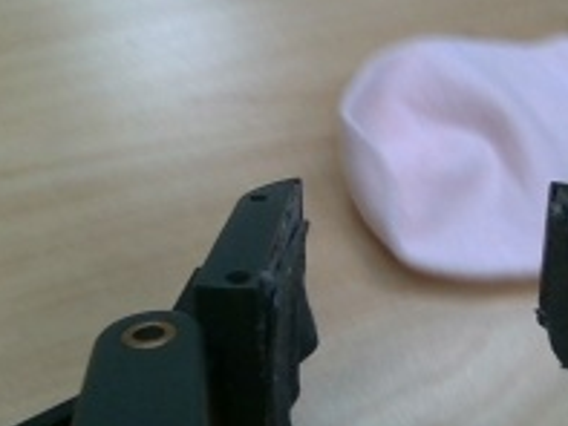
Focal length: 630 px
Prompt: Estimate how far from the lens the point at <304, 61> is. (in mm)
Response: Approximately 192 mm

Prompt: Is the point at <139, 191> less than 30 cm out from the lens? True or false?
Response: True

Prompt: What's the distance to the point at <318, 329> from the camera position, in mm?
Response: Approximately 135 mm

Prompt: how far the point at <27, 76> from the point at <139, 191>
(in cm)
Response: Approximately 5.2 cm

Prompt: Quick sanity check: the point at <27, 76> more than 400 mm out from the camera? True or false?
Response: False

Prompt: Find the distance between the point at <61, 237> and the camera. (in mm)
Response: Approximately 147 mm

